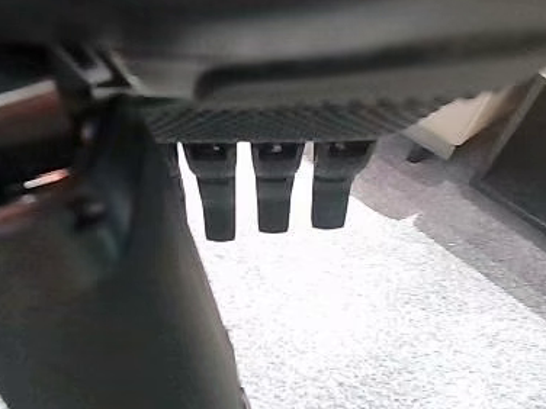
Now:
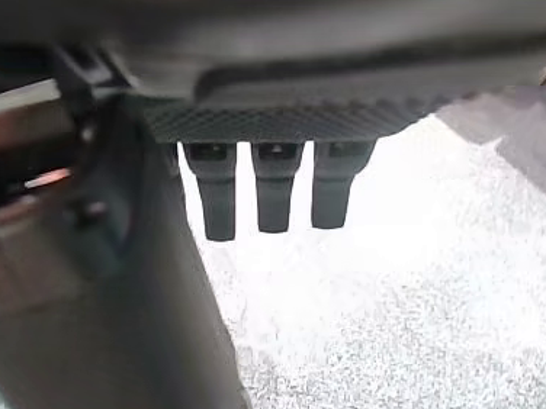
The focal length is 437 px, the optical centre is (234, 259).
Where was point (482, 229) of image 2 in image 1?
[418, 310]
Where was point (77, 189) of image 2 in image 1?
on the gripper
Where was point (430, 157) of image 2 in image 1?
[349, 232]
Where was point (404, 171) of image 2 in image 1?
[323, 248]
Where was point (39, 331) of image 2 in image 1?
on the gripper
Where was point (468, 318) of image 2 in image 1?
out of view
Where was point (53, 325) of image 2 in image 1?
on the gripper
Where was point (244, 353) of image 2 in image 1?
out of view
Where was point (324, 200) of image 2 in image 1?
on the gripper
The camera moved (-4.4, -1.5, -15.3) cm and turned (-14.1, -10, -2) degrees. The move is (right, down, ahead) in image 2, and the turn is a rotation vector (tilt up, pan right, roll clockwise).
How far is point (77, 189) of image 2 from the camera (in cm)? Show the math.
In image 1: it moves with the camera, so can't triangulate
Depth ~ 5.3 cm
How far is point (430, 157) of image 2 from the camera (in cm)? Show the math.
In image 1: (349, 232)
Lens distortion: small
Corrected for the turn = (349, 232) rotated by (14.1, 10, 2) degrees = (447, 120)
Disparity in y = 120 - 157 = -37 px
Pixels from centre = 120 - 259 = -139 px
Depth = (focal length * move down - pixels from centre * move ahead) / disparity = (437 * (-1.5) - (-139) * (-15.3)) / (-37) = (-655.5 - 2126.7) / (-37) = -2782.2 / (-37) = 75.2 cm
